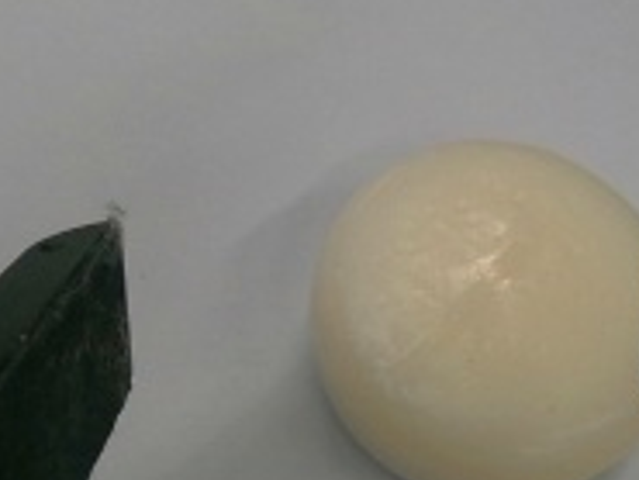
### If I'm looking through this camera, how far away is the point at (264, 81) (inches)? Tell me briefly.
Around 7.8 inches.

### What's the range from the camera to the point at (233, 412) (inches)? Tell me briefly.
That's 6.0 inches.

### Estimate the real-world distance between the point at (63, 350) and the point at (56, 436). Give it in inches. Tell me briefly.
Somewhere around 0.3 inches.

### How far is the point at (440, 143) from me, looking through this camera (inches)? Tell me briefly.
7.5 inches, roughly.

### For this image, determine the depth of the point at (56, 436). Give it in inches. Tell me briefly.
It's 3.0 inches away.

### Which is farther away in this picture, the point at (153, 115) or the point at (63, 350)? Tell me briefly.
It's the point at (153, 115).

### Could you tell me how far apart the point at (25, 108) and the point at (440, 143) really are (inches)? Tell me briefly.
Just about 4.2 inches.

